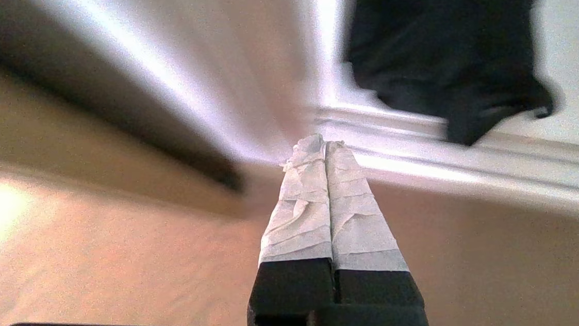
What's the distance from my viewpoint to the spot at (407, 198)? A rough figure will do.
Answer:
62 cm.
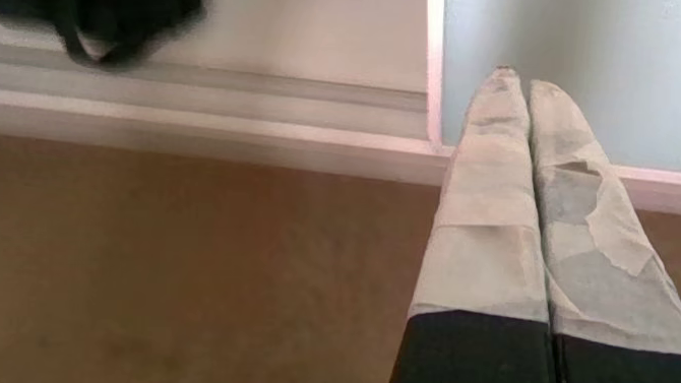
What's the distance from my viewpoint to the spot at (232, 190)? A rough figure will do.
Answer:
93 cm.
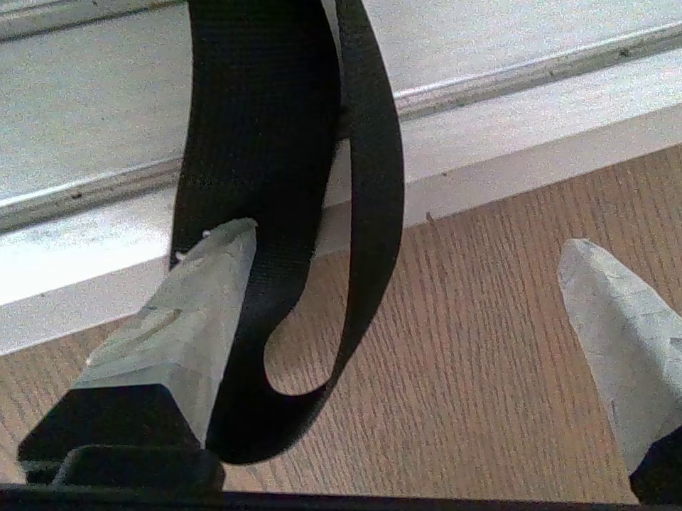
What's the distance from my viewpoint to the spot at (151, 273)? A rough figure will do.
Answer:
14 cm.
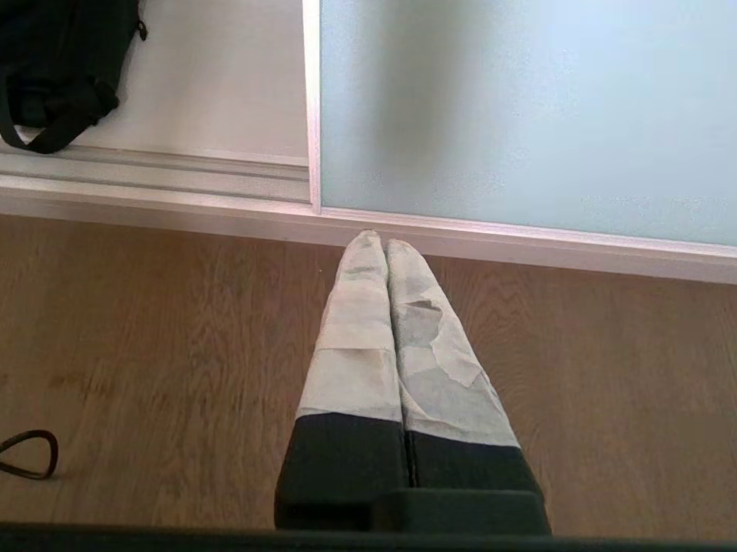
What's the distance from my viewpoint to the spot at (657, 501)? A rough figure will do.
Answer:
71 cm.
